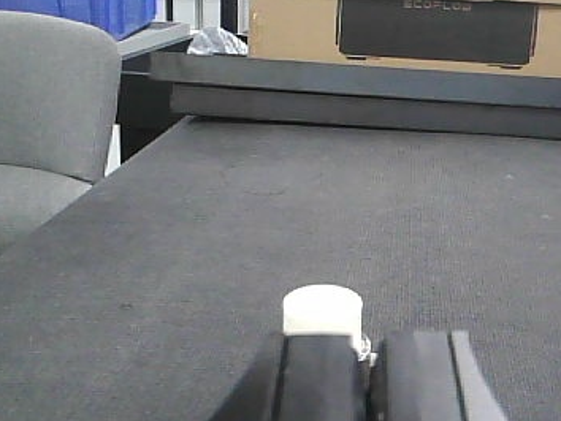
Point to a grey chair, then give the depth in inches. If it isn't there, say "NOT_FOUND". (24, 125), 46 in
Point (316, 111) and the white round cap: which one is nearer to the camera? If it isn't there, say "NOT_FOUND". The white round cap
